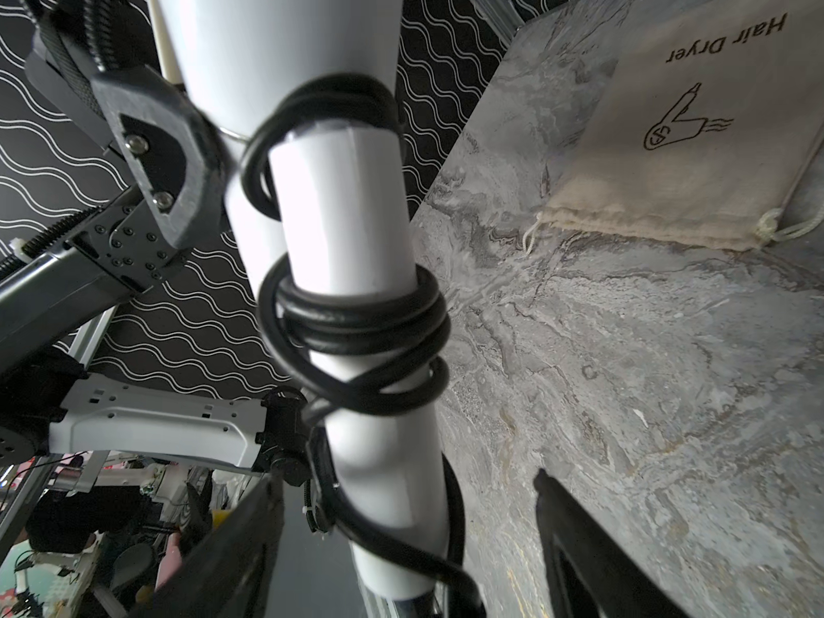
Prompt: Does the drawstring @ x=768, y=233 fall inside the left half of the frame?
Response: no

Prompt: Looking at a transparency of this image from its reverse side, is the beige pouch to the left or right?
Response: left

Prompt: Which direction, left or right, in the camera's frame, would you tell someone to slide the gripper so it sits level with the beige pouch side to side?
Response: right

